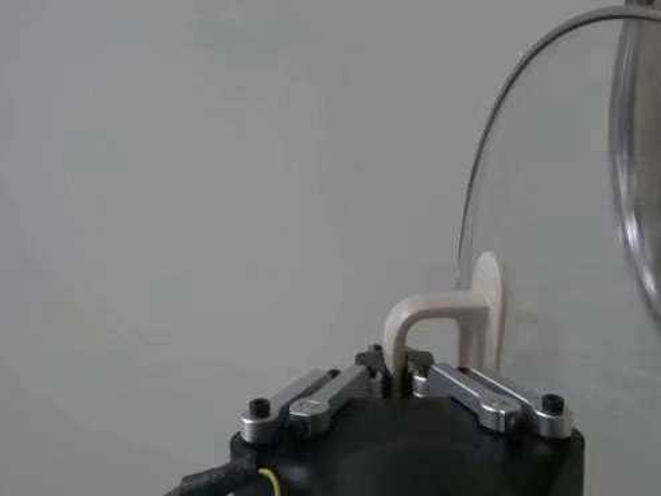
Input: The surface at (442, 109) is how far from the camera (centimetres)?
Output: 51.6 centimetres
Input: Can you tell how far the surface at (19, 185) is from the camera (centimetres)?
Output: 67.9 centimetres
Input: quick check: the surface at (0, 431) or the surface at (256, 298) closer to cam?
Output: The surface at (256, 298)
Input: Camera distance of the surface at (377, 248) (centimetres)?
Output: 54.6 centimetres
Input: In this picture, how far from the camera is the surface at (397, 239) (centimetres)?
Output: 53.9 centimetres
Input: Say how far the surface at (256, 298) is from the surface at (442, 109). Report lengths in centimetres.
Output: 33.5 centimetres
